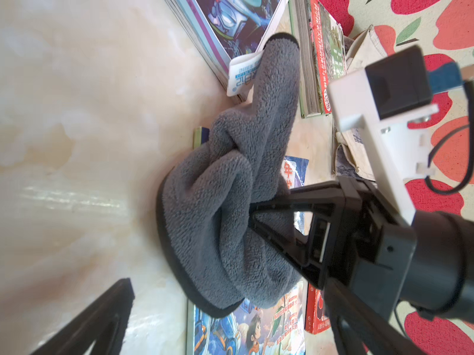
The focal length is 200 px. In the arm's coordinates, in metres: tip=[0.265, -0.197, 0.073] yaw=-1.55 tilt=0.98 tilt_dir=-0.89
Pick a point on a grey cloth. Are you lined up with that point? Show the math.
Grey cloth: pixel (227, 266)
Spot straight below the gripper: (170, 262)
Error right in the picture: about 0.037 m
Error up in the picture: about -0.009 m
Picture right, in the arm's axes = (cos(yaw), sin(yaw)) = (cos(-1.55), sin(-1.55)) = (0.021, -1.000)
Picture up, in the arm's axes = (-sin(yaw), cos(yaw)) = (1.000, 0.021)
Move = error right * picture right + error up * picture up = 0.037 * (0.021, -1.000) + (-0.009) * (1.000, 0.021) = (-0.008, -0.037) m
Target = tip + move = (0.265, -0.197) + (-0.008, -0.037) = (0.257, -0.234) m
Distance to move = sqrt((-0.008)^2 + (-0.037)^2) = 0.038 m
Lined up (within 0.02 m)? 0.038 >= 0.02, so no
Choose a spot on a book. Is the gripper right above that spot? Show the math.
Book: pixel (259, 330)
Spot straight below the gripper: (170, 262)
Error right in the picture: about 0.117 m
Error up in the picture: about -0.099 m
Picture right, in the arm's axes = (cos(yaw), sin(yaw)) = (cos(-1.55), sin(-1.55)) = (0.021, -1.000)
Picture up, in the arm's axes = (-sin(yaw), cos(yaw)) = (1.000, 0.021)
Move = error right * picture right + error up * picture up = 0.117 * (0.021, -1.000) + (-0.099) * (1.000, 0.021) = (-0.097, -0.119) m
Target = tip + move = (0.265, -0.197) + (-0.097, -0.119) = (0.168, -0.316) m
Distance to move = sqrt((-0.097)^2 + (-0.119)^2) = 0.154 m
Lined up (within 0.02 m)? 0.154 >= 0.02, so no
